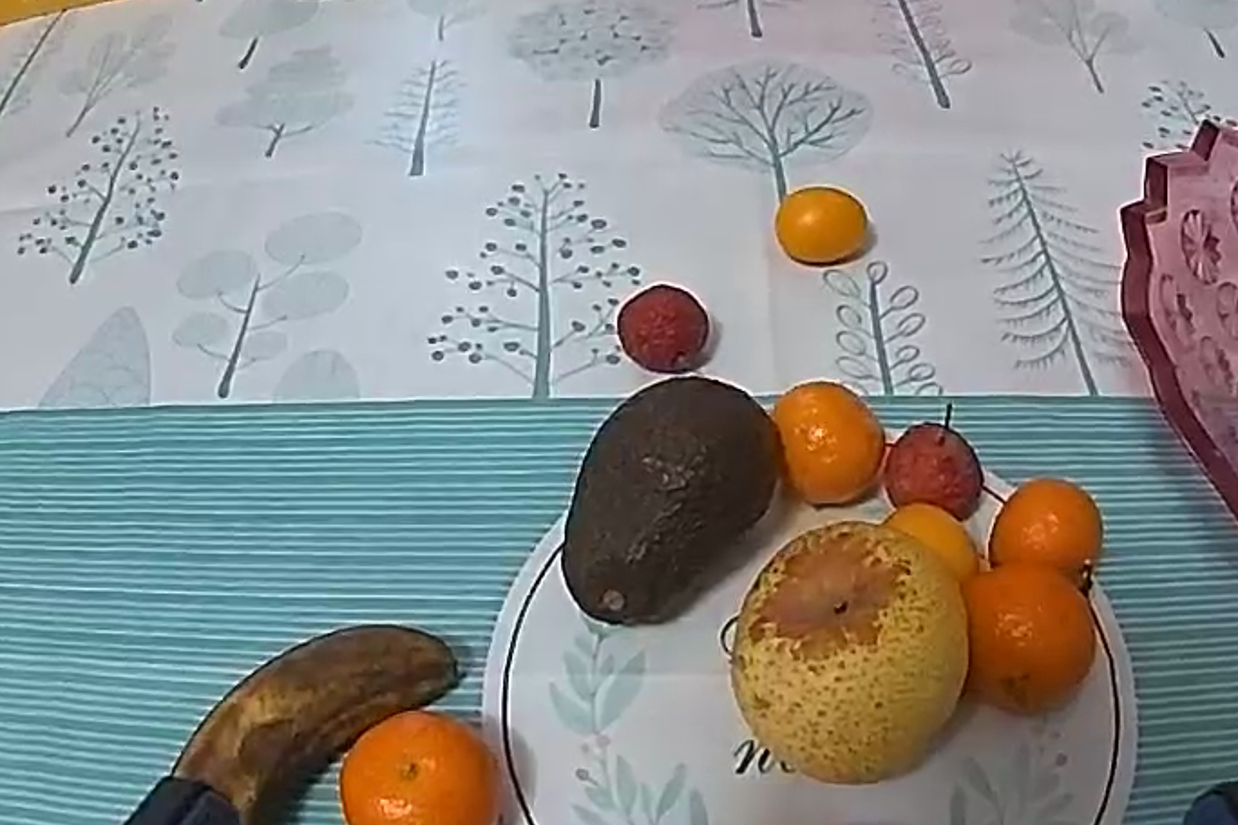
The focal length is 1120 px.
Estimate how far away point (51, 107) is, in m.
0.53
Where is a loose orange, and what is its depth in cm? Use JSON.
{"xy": [419, 789], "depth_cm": 28.1}
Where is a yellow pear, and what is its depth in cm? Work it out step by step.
Location: (851, 652)
Edge pixels: (847, 521), (847, 784)
Size in pixels = 784 - 521 = 263 px
Real size ≈ 7.0 cm
Depth = focal length · real size / size in pixels = 1120 · 7.0 / 263 = 29.8 cm
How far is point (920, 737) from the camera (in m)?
0.28
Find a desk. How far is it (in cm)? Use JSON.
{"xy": [199, 192], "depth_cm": 47.7}
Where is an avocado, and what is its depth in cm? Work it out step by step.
Location: (670, 496)
Edge pixels: (610, 625), (726, 384)
Size in pixels = √((726 - 610)² + (625 - 384)²) = 267 px
Real size ≈ 8.1 cm
Depth = focal length · real size / size in pixels = 1120 · 8.1 / 267 = 34.0 cm
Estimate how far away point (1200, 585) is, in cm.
35.6
